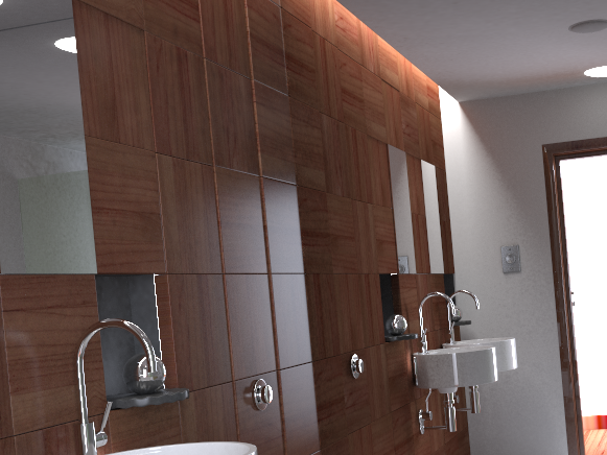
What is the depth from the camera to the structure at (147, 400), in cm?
226.5
